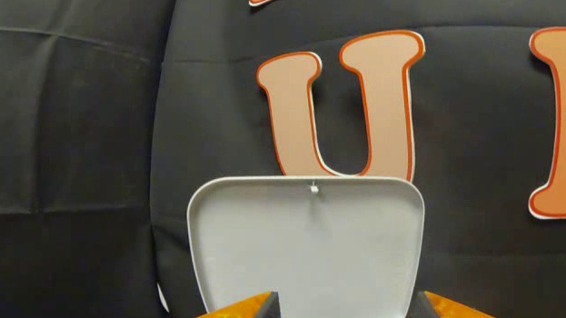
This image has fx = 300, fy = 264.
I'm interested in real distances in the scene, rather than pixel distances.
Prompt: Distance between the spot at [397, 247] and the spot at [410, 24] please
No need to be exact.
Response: 40 cm.

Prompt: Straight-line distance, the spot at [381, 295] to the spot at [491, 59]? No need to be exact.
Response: 41 cm.

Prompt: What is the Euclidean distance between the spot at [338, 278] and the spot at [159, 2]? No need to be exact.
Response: 86 cm.

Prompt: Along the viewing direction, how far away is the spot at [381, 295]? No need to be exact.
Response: 25 cm.

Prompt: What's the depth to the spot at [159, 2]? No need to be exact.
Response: 66 cm.

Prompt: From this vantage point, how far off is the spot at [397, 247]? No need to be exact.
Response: 24 cm.

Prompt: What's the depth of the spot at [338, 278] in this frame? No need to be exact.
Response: 25 cm.

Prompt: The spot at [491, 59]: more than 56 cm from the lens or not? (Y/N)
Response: N.

